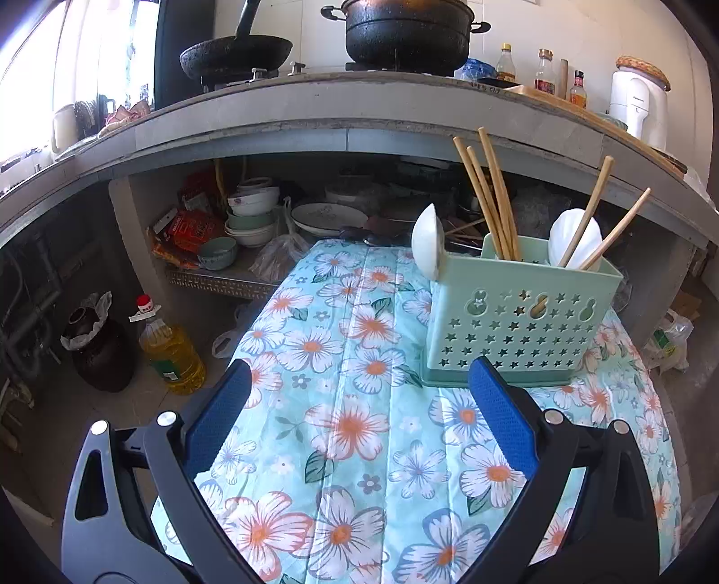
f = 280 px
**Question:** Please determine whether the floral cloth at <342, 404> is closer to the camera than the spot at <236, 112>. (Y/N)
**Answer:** Y.

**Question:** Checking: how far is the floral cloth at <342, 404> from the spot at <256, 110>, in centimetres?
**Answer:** 38.4

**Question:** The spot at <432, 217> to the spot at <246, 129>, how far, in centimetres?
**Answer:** 31.7

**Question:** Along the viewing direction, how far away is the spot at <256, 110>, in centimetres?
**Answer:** 31.0

